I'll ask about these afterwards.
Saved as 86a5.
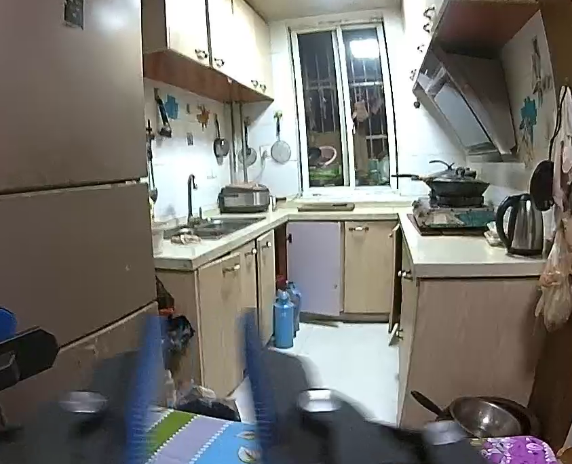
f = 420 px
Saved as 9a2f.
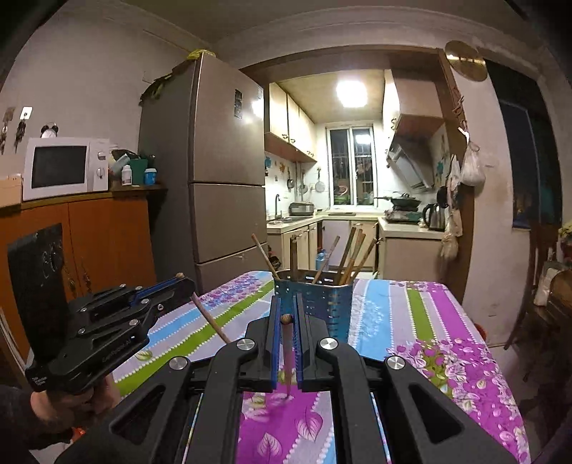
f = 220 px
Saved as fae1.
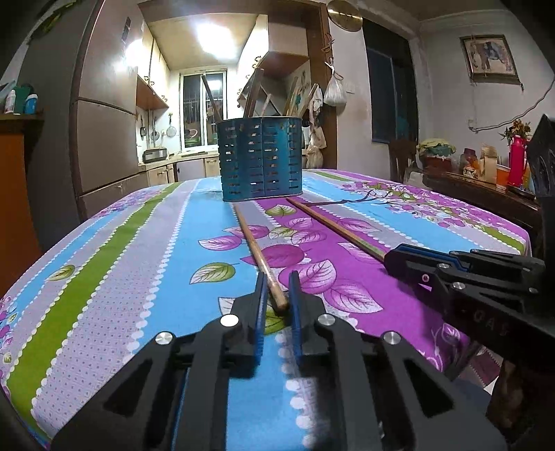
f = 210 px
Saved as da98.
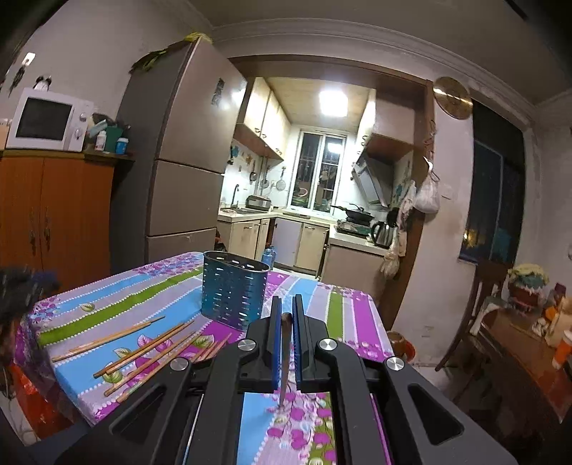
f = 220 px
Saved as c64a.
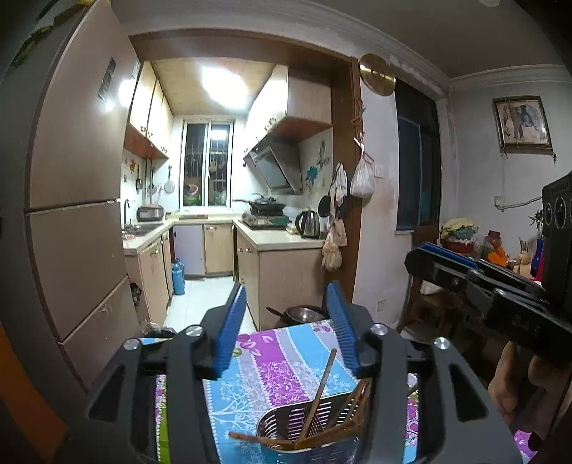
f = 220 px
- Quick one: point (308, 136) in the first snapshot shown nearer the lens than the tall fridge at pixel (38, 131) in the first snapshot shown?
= No
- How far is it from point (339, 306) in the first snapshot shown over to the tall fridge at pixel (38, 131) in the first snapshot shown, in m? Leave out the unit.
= 2.52
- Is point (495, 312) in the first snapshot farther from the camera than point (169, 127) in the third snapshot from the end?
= No
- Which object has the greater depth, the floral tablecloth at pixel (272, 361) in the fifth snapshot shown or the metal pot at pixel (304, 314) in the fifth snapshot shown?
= metal pot
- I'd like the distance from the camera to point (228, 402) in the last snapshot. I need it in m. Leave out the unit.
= 0.33
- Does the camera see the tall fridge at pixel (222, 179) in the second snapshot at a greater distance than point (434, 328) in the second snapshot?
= Yes
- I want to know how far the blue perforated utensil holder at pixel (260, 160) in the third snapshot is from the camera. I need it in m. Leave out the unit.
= 0.34
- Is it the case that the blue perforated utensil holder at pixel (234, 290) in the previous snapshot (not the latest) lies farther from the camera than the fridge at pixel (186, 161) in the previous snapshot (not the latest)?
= No
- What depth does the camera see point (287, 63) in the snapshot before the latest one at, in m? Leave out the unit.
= 1.26
